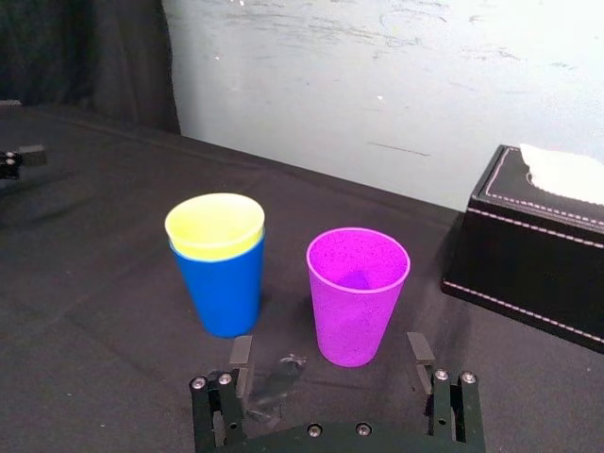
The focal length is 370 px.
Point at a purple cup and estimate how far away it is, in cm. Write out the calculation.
Pixel: (360, 268)
Endpoints: (354, 227), (371, 359)
Size in the image = √((371 - 354)² + (359 - 227)²) = 133 px
Actual size ≈ 9.3 cm
Depth = focal length · actual size / size in the image = 370 · 9.3 / 133 = 25.9 cm
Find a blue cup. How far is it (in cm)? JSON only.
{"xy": [223, 287], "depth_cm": 23.9}
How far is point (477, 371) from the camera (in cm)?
25.8
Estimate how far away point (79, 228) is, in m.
0.393
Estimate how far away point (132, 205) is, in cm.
43.4
